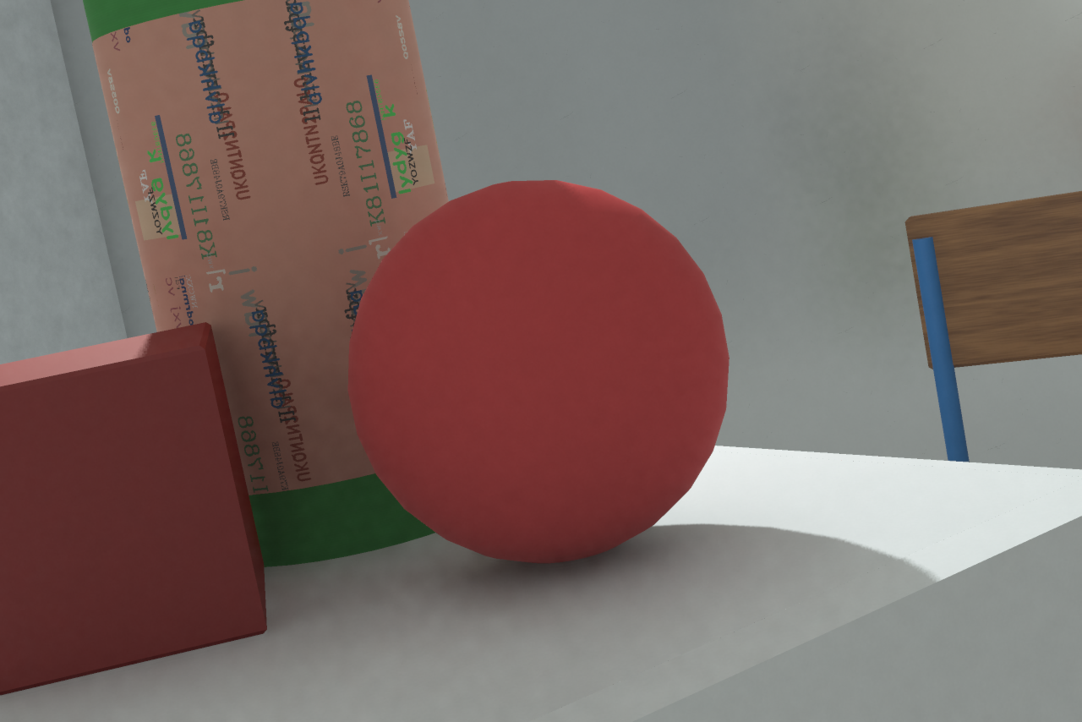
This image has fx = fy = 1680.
From the camera, how far is the ball seen at x=538, y=371, in mm? Roughly is fine.
~261 millimetres
what is distance between the ball seen at x=538, y=371 and point x=254, y=79
Answer in mm. Roughly is fine.
~96 millimetres
Checking: how far is point x=1034, y=314 from my camera right now, in mm? Roughly is fine.
~2208 millimetres
